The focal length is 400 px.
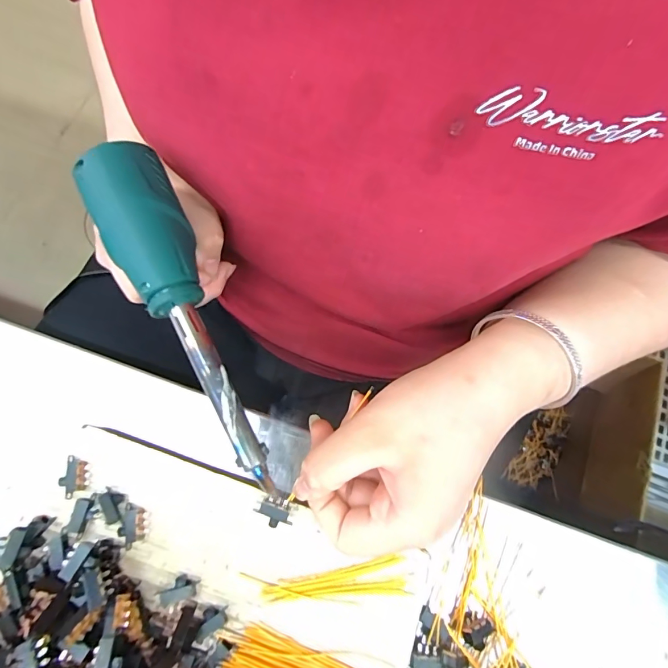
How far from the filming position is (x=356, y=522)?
20.1 centimetres

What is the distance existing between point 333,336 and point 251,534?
14.8 centimetres

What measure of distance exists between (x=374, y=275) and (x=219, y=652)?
208 mm

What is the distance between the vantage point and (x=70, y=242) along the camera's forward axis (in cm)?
110.2

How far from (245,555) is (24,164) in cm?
137.3

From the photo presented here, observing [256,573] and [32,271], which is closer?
[256,573]

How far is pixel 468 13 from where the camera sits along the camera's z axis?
5.28 inches

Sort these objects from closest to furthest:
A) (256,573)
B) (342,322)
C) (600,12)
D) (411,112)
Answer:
(600,12)
(411,112)
(256,573)
(342,322)

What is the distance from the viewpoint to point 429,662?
0.686 feet

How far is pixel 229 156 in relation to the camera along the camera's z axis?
206 millimetres

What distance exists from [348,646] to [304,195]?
0.759 feet

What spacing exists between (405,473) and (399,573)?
0.073m

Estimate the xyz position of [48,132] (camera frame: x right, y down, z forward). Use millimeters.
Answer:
(-840, -592, 1190)

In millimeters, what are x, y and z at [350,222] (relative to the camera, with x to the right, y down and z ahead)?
(9, -57, 206)

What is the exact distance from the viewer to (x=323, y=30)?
0.155 metres

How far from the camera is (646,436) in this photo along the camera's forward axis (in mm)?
631

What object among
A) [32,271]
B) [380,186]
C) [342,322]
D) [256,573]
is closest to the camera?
[380,186]

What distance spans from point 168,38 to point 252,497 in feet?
0.751

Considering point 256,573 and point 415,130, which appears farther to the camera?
point 256,573

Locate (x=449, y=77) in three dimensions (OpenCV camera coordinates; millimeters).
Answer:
(42, -93, 147)

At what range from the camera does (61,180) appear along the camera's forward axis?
1157 millimetres

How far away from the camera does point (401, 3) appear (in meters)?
0.140

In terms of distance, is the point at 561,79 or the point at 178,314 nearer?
the point at 561,79
